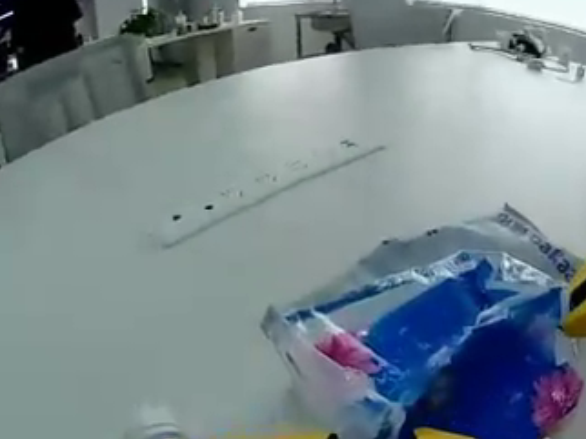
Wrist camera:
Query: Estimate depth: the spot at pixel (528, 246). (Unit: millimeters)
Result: About 233 millimeters.
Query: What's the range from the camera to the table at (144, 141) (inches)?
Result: About 23.1 inches.
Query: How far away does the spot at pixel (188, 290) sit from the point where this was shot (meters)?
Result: About 0.279 meters.
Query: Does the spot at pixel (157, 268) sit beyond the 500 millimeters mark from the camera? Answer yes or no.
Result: No.
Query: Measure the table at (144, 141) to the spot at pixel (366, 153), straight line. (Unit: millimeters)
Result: About 361 millimeters.
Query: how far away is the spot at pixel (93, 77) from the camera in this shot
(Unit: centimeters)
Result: About 90.3 centimeters.
